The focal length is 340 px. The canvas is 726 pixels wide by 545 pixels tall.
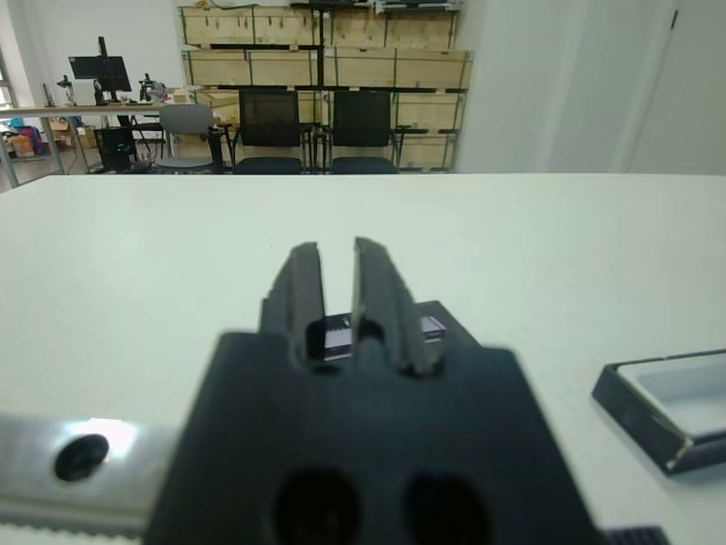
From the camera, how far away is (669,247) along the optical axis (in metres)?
0.38

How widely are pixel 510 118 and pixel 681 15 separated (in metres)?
1.18

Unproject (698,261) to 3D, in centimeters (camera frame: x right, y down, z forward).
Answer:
(34.0, -1.1, 35.2)

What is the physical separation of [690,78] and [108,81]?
4328mm

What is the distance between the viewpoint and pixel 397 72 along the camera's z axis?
9.269ft

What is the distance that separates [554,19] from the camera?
8.175 feet

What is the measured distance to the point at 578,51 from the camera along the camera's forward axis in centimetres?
249.6

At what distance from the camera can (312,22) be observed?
2773 millimetres

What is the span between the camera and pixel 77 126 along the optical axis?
3181 millimetres

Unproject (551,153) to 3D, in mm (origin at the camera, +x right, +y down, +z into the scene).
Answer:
(1526, -961, 2841)

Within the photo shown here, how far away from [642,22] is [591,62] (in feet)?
1.16

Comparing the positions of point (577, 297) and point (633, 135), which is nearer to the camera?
point (577, 297)

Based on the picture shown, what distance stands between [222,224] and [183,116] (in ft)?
7.54

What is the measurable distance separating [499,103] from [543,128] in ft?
1.33

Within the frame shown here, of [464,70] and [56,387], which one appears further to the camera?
[464,70]

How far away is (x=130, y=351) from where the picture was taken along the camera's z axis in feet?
0.71

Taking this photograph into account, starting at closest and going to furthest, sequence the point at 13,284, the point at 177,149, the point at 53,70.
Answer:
1. the point at 13,284
2. the point at 177,149
3. the point at 53,70

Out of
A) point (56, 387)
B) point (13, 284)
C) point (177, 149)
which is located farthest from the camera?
point (177, 149)

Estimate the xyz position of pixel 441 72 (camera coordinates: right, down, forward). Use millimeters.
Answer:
(653, -1664, 2890)

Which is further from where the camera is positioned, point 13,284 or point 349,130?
point 349,130

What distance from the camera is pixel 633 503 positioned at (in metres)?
0.14

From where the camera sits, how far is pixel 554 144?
110.50 inches

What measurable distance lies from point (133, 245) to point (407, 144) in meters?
3.04
